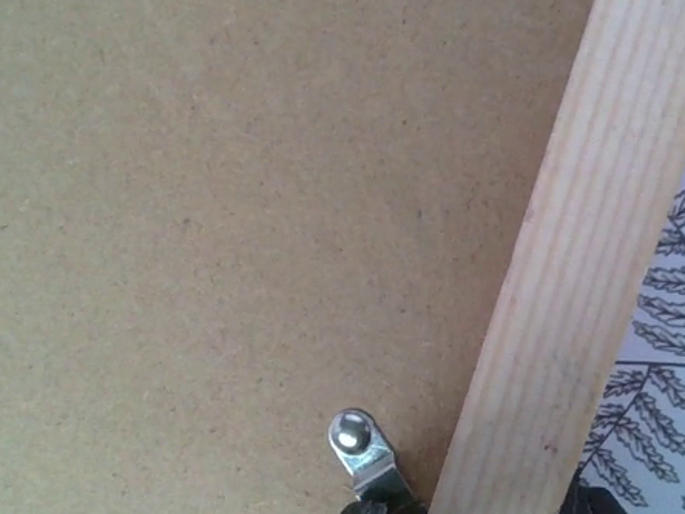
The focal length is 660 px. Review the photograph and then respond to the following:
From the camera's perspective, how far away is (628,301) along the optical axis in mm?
74

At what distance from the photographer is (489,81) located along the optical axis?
9.5 centimetres

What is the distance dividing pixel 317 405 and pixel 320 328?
13mm

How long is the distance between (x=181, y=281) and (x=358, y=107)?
0.137 ft

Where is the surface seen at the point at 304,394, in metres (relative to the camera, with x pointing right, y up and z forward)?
(-0.006, -0.022, 0.109)

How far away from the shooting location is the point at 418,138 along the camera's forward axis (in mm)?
100

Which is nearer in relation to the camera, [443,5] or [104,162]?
[443,5]

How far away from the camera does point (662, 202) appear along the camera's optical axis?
7.3cm

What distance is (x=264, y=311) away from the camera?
11.0 cm

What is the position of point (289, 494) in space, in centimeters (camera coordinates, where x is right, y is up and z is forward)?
(-0.9, -4.0, 11.1)

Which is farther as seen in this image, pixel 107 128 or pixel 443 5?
pixel 107 128

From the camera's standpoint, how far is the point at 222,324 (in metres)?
0.113

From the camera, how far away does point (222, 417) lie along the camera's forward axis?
4.51 inches

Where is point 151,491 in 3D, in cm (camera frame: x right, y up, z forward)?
(-3.3, -4.2, 12.1)

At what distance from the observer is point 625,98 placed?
74 mm

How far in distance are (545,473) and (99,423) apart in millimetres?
82

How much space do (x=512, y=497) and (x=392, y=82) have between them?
6.1 cm

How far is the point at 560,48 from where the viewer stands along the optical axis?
3.58 inches

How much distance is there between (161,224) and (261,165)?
0.021 metres

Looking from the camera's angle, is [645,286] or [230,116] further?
[230,116]
